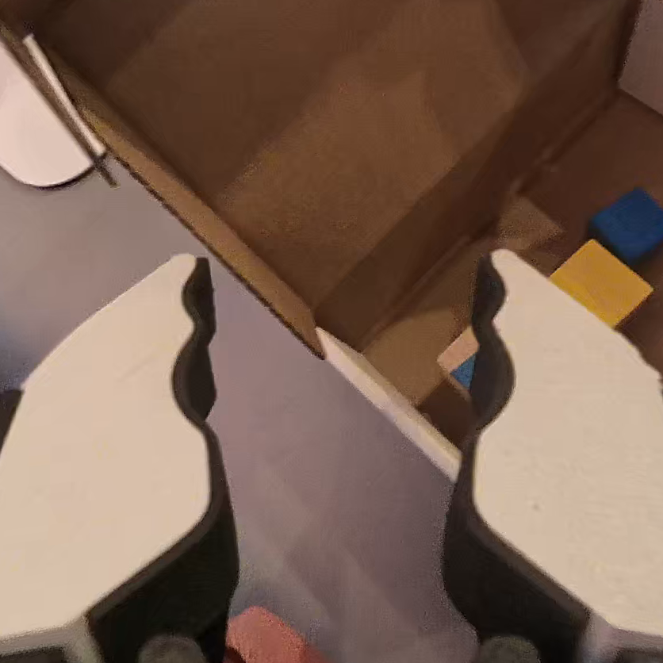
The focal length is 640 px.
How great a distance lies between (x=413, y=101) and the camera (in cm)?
18.2

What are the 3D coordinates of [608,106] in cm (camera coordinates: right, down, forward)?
(10.7, -8.7, 24.2)

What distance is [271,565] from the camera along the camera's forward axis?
0.23m

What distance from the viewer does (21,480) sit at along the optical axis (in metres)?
0.08

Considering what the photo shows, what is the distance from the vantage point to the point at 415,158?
19.1 cm

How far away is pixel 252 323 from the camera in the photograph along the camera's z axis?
0.26 meters

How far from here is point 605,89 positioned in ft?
0.77

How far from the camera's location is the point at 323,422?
0.24 m

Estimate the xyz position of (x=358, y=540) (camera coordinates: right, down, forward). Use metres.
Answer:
(0.010, 0.073, 0.228)

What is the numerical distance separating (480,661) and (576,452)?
0.101ft

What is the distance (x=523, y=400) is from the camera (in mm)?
88

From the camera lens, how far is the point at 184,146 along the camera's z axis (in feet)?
0.52

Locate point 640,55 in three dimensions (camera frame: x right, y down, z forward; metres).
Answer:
(0.110, -0.099, 0.222)
